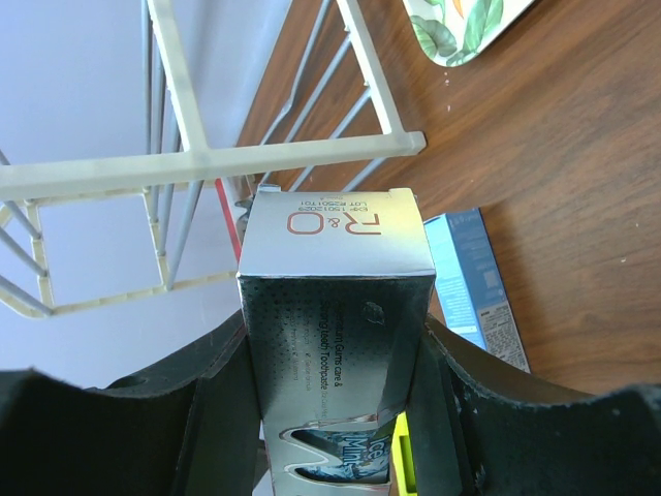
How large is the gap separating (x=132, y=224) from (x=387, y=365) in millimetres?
861

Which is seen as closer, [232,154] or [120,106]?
[232,154]

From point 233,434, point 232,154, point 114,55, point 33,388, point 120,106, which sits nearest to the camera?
point 33,388

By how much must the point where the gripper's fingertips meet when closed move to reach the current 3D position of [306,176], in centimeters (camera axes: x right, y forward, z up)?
(-4.4, 41.4, 12.6)

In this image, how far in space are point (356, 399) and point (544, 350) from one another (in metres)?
0.217

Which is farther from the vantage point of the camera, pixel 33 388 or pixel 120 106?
pixel 120 106

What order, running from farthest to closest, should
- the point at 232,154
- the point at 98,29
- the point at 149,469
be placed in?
the point at 98,29
the point at 232,154
the point at 149,469

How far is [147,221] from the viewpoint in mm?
857

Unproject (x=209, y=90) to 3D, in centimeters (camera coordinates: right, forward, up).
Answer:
(-22.1, 69.0, 28.0)

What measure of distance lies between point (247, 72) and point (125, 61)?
0.598 feet

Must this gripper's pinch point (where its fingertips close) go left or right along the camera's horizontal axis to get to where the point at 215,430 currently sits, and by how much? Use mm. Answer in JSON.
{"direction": "left", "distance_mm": 22}

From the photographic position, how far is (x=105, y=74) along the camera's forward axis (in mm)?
592

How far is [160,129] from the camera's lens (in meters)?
0.420

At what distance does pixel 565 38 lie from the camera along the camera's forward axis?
0.763 feet

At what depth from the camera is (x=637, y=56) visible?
0.204 m

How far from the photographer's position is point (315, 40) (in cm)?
45.2

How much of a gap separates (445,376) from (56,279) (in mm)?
876

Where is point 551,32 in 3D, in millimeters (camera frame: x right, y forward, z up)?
(127, 239, 132)

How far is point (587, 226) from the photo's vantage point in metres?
0.242

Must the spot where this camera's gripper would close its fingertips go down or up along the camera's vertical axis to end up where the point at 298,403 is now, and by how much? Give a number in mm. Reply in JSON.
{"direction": "down", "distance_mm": 26}

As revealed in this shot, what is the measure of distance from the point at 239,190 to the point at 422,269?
63.3 cm

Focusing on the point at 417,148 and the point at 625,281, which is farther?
the point at 417,148

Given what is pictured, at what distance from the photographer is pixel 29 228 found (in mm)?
597

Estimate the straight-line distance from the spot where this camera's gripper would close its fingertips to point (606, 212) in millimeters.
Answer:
180

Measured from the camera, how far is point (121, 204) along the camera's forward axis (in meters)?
0.845

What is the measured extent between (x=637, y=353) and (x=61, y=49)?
0.700 meters

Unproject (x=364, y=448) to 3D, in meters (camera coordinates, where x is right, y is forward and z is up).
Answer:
(0.009, 0.136, -0.066)
